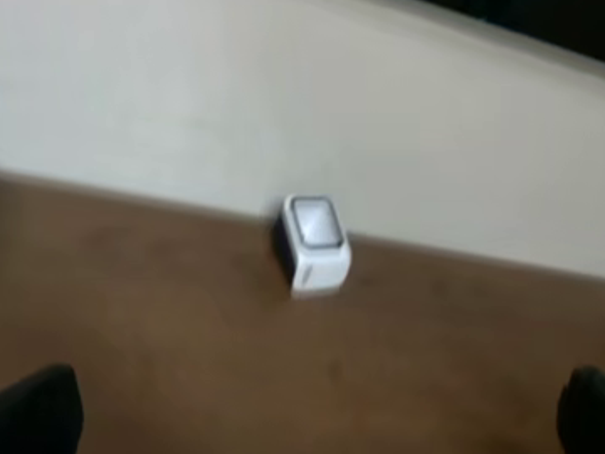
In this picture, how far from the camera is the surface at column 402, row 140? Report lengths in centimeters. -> Close to 79.1 cm.
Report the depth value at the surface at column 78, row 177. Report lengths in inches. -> It's about 30.5 in away.
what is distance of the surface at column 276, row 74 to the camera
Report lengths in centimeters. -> 70.0 cm from the camera.
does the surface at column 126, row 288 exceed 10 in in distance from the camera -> yes
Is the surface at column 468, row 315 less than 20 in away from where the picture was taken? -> no
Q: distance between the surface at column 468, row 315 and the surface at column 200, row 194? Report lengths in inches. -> Somewhere around 18.0 in.
